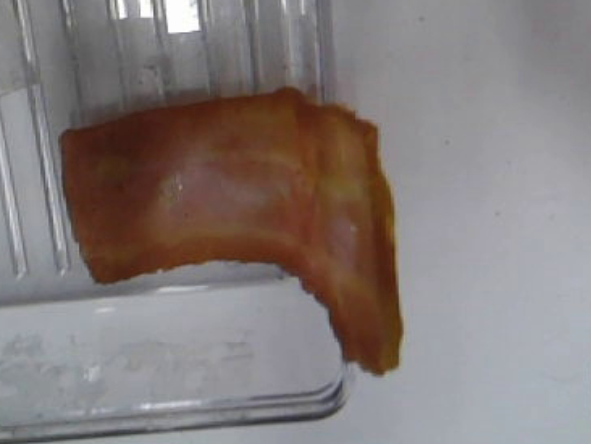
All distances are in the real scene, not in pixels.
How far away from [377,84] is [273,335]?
0.218 ft

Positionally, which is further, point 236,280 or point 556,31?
point 236,280

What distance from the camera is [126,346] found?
0.636ft

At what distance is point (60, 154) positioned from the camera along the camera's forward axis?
0.193 metres

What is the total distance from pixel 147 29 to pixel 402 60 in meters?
0.064

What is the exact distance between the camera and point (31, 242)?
8.23 inches

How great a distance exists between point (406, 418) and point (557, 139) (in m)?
0.088

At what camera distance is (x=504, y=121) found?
0.203 meters

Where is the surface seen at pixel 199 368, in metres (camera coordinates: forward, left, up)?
(0.183, 0.022, -0.033)

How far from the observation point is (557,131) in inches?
8.03

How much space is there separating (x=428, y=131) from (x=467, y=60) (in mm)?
20

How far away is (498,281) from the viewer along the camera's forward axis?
21.8cm

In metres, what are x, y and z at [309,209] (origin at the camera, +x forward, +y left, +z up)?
(0.169, -0.003, 0.003)

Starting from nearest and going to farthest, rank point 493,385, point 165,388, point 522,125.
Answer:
point 165,388, point 522,125, point 493,385

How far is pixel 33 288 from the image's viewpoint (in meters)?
0.214

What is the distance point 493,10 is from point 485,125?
2.9 centimetres

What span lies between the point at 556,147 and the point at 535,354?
59 millimetres

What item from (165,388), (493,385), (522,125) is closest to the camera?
(165,388)

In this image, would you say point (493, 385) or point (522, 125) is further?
point (493, 385)

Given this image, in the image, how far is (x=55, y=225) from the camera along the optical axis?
0.207 meters

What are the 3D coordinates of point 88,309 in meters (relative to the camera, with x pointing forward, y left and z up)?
(0.216, 0.055, -0.023)

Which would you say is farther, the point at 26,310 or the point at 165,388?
the point at 26,310

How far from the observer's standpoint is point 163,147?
19.3 cm
